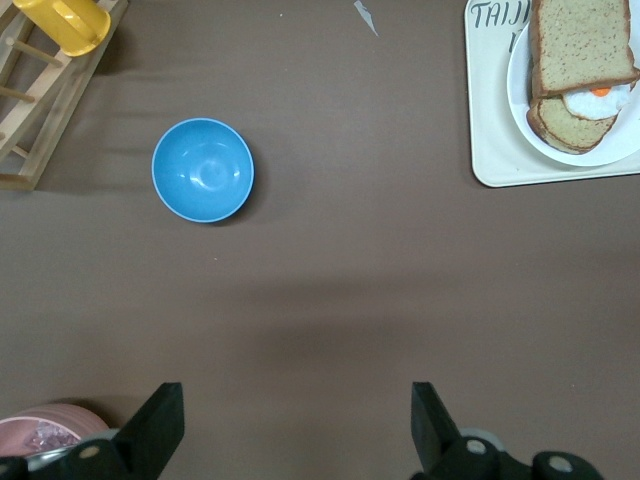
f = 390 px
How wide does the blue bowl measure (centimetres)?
Roughly 13.1 cm.
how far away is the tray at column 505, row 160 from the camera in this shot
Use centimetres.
Looks like 54.5 cm.
